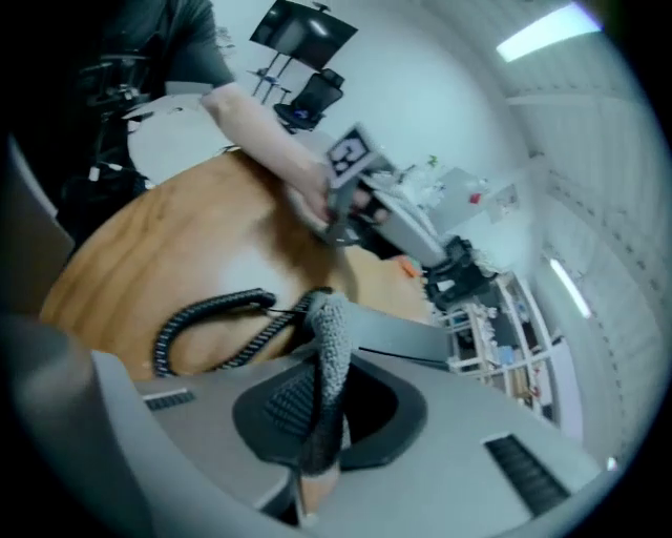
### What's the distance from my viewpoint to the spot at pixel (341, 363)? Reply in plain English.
Relative to the camera, the spot at pixel (341, 363) sits at a depth of 8.2 cm.

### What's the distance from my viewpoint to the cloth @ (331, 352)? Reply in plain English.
Relative to the camera, the cloth @ (331, 352) sits at a depth of 8.4 cm.

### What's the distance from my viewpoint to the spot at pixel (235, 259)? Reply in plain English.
Relative to the camera, the spot at pixel (235, 259) sits at a depth of 13.8 cm.

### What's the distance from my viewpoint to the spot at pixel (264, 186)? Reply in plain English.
Relative to the camera, the spot at pixel (264, 186) sits at a depth of 20.1 cm.

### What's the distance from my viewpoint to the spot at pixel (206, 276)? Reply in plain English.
Relative to the camera, the spot at pixel (206, 276) sits at a depth of 11.4 cm.

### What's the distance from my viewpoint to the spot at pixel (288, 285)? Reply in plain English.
Relative to the camera, the spot at pixel (288, 285) sits at a depth of 16.7 cm.

